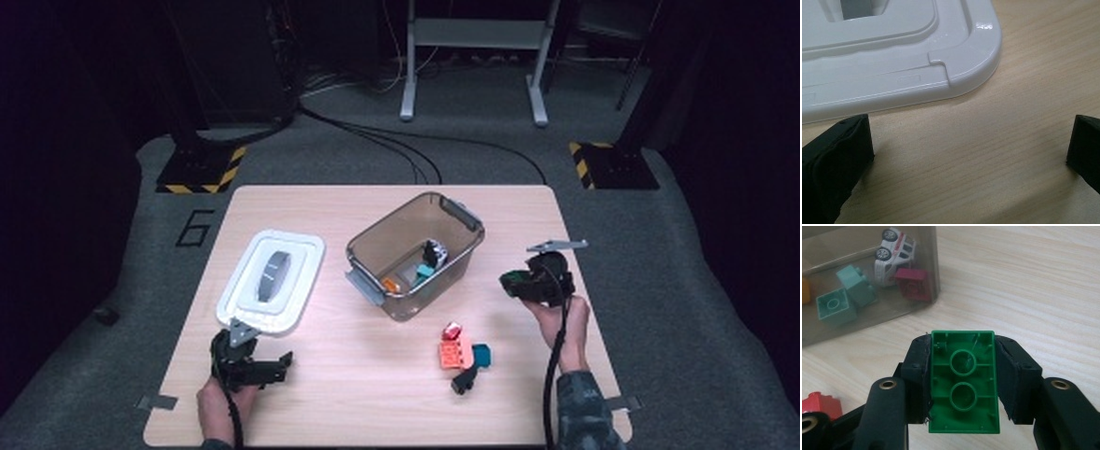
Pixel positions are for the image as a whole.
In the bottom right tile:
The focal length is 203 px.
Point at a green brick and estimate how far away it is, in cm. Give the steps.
Pixel: (962, 381)
Opposite edges: (963, 331), (963, 432)
Span in pixels = 432 - 331 = 101 px
True span ≈ 4.4 cm
Distance = focal length × true span / span in pixels = 203 × 4.4 / 101 = 8.8 cm
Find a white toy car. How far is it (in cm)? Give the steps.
Pixel: (893, 250)
Opposite edges: (875, 252), (910, 264)
Span in pixels = √((910 - 875)² + (264 - 252)²) = 37 px
True span ≈ 2.9 cm
Distance = focal length × true span / span in pixels = 203 × 2.9 / 37 = 15.9 cm
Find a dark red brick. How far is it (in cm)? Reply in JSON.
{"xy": [913, 282], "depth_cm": 18.3}
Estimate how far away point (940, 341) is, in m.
0.097
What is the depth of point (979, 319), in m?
0.213
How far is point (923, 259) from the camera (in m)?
0.164
